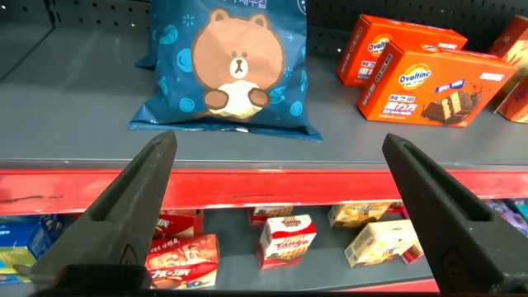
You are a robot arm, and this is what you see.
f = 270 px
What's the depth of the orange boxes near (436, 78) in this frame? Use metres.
around 0.347 metres
